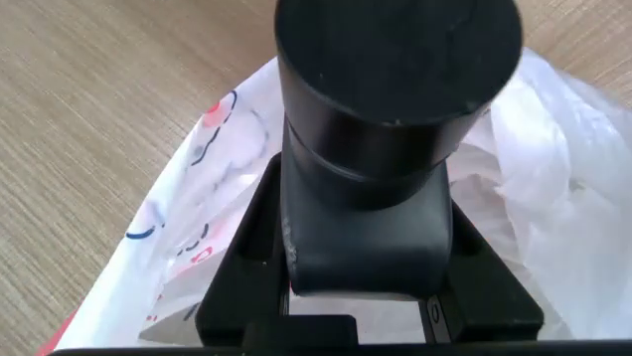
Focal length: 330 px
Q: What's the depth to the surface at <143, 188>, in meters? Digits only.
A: 0.237
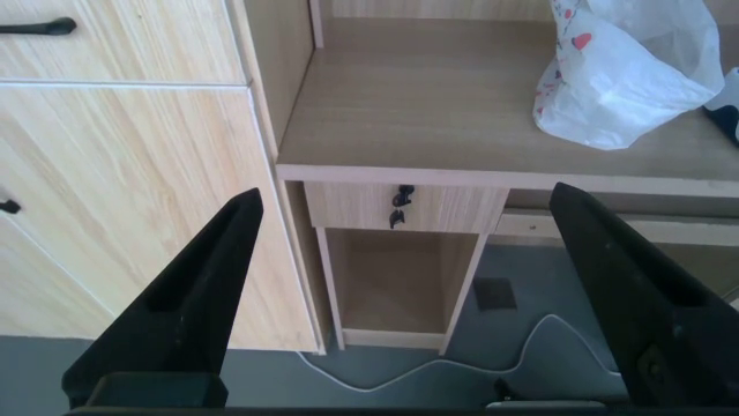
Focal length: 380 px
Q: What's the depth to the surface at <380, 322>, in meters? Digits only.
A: 0.956
